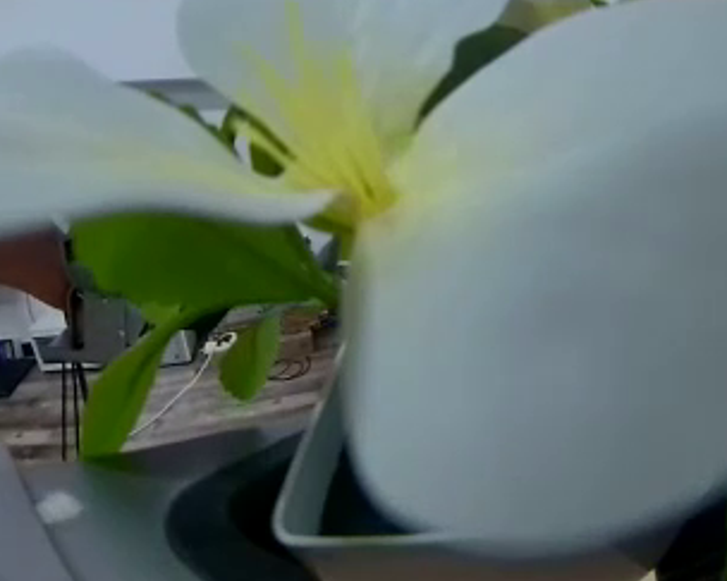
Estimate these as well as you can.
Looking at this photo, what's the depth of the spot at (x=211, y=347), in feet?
6.3 ft.

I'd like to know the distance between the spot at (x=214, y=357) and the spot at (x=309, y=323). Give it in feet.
1.7 ft.

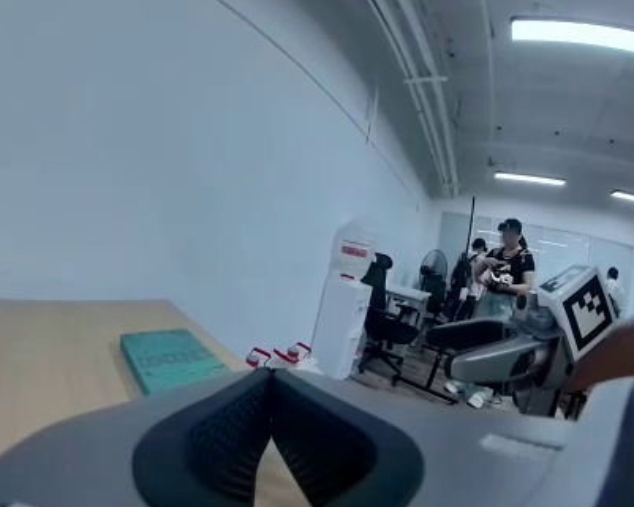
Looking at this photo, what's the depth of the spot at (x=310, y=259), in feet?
5.2 ft.

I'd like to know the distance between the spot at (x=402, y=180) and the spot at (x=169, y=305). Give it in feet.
9.7 ft.

